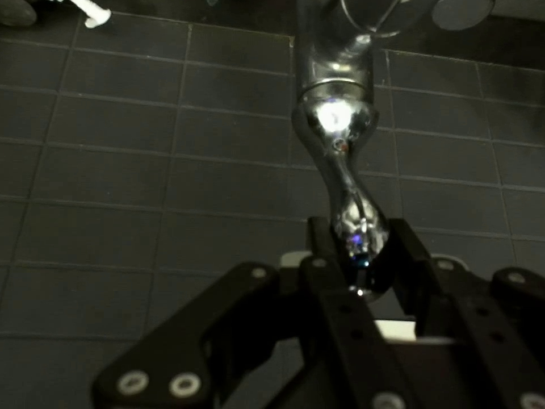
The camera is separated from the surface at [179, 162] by 35.7 centimeters.
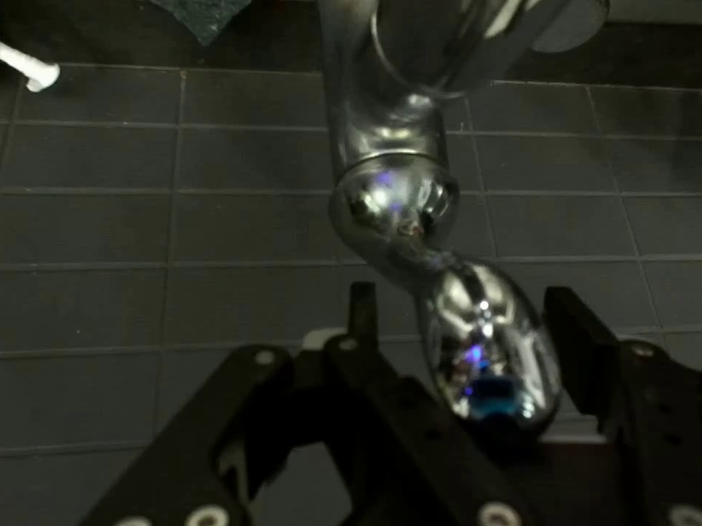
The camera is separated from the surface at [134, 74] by 37.2 centimeters.
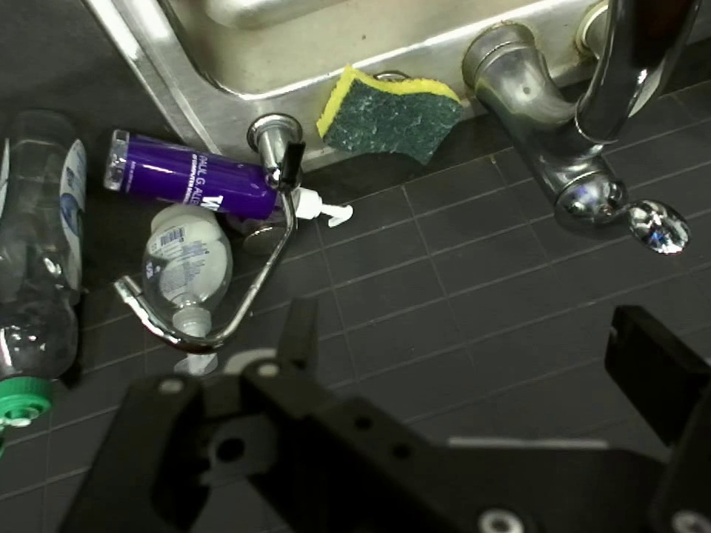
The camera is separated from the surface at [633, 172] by 53.9 centimeters.
